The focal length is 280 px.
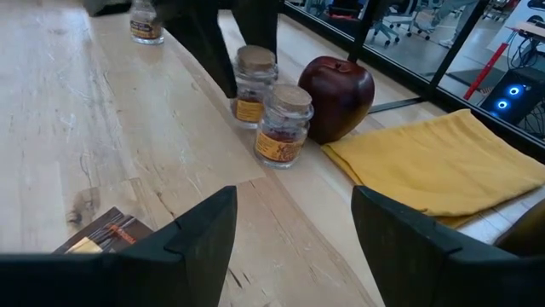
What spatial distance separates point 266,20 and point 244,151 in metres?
0.109

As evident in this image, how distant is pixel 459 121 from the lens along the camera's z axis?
338 mm

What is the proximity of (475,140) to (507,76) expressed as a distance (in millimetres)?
2470

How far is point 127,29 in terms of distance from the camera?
0.385 meters

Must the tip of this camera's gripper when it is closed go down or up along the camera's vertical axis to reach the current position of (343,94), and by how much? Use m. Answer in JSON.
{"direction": "up", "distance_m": 0.065}

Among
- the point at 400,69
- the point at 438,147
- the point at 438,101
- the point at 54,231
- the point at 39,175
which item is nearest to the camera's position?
the point at 54,231

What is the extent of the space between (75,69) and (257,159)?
21.5 centimetres

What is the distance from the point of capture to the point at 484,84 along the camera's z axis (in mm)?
2594

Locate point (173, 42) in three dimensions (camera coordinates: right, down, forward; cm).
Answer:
(-13.8, -15.3, 38.5)

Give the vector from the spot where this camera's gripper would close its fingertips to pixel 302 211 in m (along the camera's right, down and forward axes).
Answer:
(0.012, 0.024, 0.091)

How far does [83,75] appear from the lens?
0.275m

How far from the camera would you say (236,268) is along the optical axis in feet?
0.515

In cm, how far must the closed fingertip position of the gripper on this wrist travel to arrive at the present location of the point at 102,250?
9.4

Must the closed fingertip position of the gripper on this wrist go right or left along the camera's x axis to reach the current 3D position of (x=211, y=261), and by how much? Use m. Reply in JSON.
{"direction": "left", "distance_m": 0.027}

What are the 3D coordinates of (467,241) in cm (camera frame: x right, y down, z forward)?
(4.5, 2.0, 6.2)

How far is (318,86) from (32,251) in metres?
0.212

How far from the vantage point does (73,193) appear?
0.565 ft

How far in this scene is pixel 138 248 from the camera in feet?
0.199

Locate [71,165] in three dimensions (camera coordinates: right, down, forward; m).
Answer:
(-0.138, 0.009, 0.188)

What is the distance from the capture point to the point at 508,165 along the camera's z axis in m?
0.289

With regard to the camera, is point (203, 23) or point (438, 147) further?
point (438, 147)

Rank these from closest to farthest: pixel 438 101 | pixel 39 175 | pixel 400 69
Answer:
pixel 39 175 → pixel 438 101 → pixel 400 69

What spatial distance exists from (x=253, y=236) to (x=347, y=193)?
0.090m

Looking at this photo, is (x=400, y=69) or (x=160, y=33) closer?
(x=160, y=33)

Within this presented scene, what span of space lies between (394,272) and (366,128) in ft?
0.820

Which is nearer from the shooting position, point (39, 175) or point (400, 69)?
point (39, 175)

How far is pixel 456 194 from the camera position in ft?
0.778
